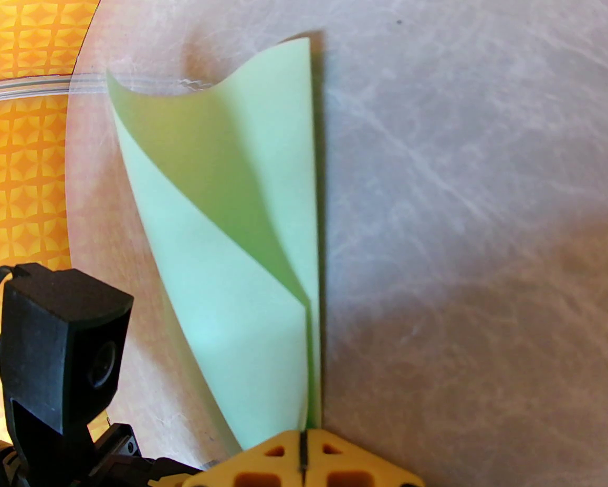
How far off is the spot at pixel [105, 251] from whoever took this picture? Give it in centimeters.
Approx. 25.7 cm
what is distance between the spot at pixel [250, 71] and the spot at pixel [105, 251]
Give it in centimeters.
Approx. 23.6 cm
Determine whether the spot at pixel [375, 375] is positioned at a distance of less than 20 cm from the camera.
Yes
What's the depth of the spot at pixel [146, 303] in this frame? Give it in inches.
Approx. 7.3 in
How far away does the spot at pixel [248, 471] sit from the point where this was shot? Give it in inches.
Approx. 2.6 in
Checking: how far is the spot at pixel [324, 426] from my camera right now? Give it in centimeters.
Approx. 8.5 cm
